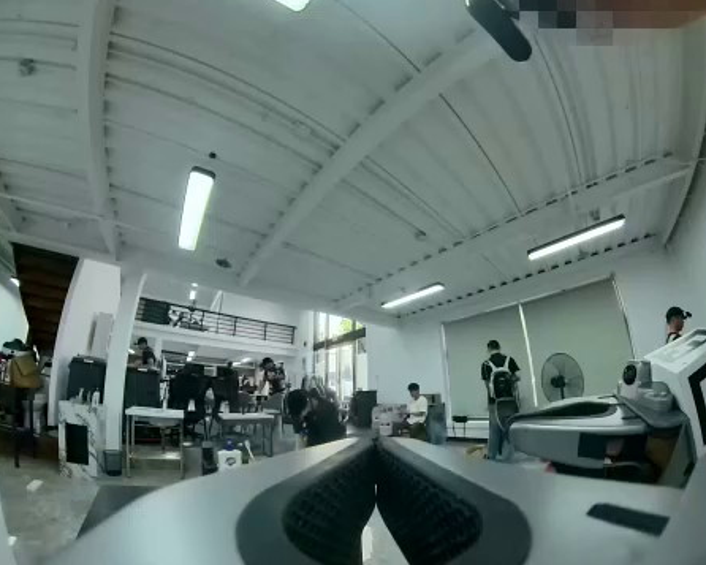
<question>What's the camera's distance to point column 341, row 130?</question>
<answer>179.3cm</answer>
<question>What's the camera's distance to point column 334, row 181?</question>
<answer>200.9cm</answer>
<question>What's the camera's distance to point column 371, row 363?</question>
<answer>608.3cm</answer>
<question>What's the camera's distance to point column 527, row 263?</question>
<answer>352.9cm</answer>
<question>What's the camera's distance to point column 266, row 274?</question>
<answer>403.0cm</answer>
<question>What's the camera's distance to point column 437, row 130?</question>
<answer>173.7cm</answer>
